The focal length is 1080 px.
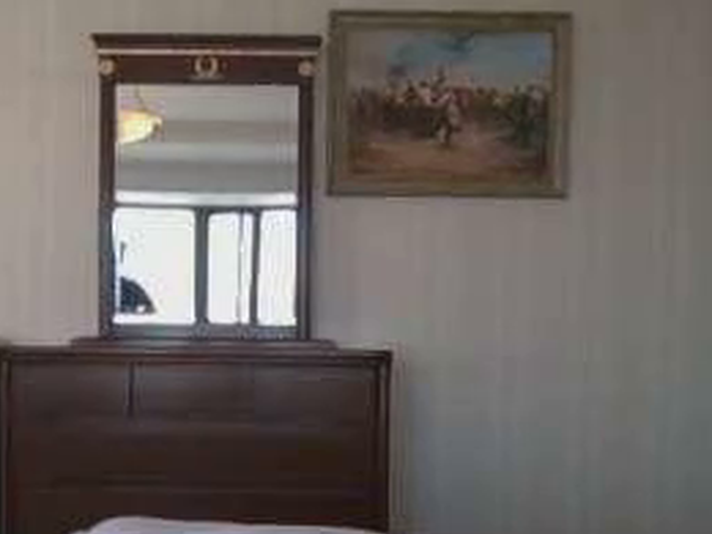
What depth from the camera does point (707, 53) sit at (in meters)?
3.735

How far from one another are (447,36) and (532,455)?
1.419 metres

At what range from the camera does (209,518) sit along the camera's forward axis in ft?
10.029

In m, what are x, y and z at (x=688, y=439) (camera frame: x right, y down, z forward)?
(1.124, 0.588, 3.654)

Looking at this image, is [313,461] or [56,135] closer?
[313,461]

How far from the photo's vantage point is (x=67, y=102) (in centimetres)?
360.3

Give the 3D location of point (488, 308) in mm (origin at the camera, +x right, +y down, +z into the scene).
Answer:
(441, 144, 3642)

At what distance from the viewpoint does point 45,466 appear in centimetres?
304.7

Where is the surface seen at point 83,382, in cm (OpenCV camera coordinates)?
(-78.9, 33.4, 307.1)

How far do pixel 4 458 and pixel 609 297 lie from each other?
202.1 centimetres

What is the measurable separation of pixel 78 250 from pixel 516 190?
57.82 inches

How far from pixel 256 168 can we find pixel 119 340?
723mm

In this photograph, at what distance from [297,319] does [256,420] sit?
0.545m

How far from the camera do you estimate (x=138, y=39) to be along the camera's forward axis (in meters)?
3.532

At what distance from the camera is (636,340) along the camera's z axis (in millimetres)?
3665

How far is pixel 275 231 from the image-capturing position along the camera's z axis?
3574mm

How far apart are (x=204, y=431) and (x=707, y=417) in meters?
1.731

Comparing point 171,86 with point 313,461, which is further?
point 171,86

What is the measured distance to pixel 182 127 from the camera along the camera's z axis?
11.711 feet

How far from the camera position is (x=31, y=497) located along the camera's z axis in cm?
303.8
